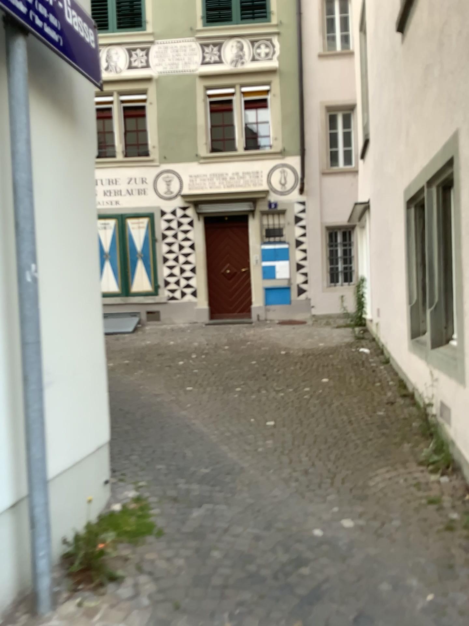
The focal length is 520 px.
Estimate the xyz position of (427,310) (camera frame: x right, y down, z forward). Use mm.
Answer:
(1627, -5, 4367)

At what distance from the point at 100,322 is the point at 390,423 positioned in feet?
9.12

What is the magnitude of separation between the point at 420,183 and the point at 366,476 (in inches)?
96.7

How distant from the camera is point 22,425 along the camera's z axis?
2.15m

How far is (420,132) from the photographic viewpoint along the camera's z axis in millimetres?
4422

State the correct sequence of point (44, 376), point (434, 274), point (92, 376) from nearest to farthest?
point (44, 376) < point (92, 376) < point (434, 274)

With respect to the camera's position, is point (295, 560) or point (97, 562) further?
point (295, 560)

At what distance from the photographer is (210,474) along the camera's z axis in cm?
364

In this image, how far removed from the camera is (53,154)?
2.54m

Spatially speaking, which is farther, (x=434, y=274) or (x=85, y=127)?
(x=434, y=274)

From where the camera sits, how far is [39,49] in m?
2.37

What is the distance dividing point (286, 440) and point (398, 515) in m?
1.40

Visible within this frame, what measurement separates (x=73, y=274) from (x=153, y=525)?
138cm

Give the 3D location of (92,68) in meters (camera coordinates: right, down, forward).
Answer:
(-0.73, -1.24, 2.63)

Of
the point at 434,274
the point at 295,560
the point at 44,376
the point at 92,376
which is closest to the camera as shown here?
the point at 44,376

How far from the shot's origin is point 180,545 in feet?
8.69

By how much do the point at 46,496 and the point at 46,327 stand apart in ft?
2.48

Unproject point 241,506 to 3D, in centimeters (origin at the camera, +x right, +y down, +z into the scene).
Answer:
(4, 119, 316)

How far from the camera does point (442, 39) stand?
3598 millimetres

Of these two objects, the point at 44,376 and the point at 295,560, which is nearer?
the point at 44,376

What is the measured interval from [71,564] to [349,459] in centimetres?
219

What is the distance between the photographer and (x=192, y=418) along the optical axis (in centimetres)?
495

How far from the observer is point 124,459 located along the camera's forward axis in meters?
3.84
